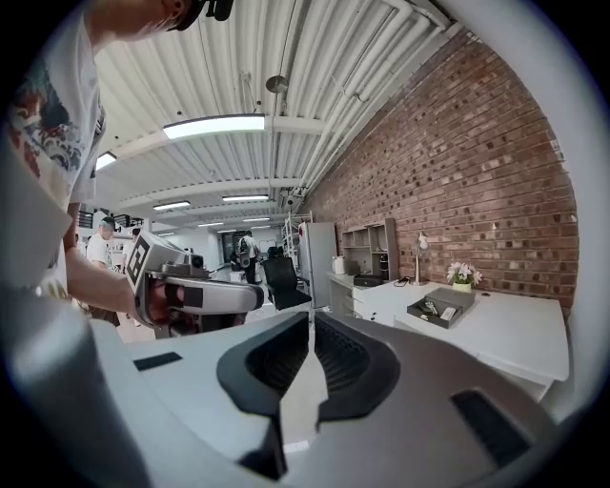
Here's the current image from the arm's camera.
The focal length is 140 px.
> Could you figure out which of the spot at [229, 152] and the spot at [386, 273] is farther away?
spot at [229, 152]
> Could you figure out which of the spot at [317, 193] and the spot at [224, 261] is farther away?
spot at [224, 261]
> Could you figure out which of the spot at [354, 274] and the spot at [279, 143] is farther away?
spot at [279, 143]
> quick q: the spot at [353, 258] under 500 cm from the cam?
Yes.
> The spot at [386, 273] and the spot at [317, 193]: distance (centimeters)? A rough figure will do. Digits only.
262
